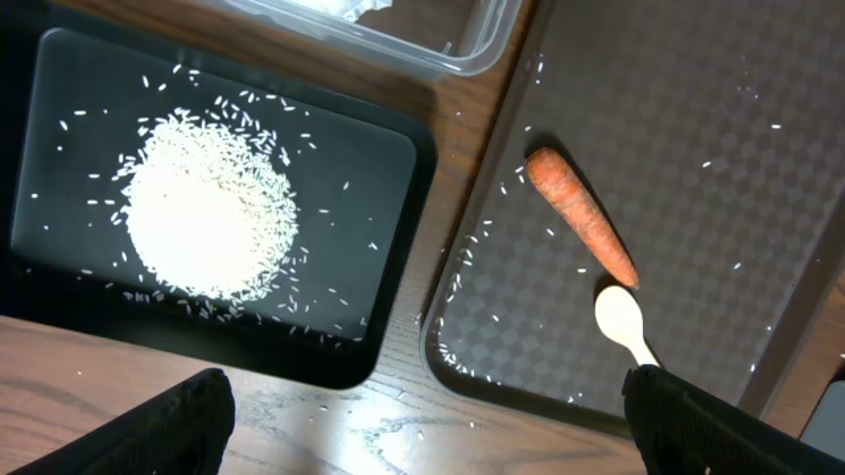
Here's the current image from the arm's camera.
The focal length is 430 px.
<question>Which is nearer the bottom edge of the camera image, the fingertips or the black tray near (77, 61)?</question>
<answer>The fingertips</answer>
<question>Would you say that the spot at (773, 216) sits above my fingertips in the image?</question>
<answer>Yes</answer>
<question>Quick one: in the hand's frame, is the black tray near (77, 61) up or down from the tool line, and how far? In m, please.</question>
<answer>0.054 m up</answer>
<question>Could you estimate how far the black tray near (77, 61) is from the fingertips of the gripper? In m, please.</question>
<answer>0.319 m</answer>
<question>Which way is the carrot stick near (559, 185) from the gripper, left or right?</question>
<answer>Right</answer>
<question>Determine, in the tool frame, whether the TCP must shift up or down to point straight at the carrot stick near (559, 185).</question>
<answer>Down</answer>
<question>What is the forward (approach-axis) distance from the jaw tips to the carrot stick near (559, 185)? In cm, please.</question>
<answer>20.8 cm</answer>
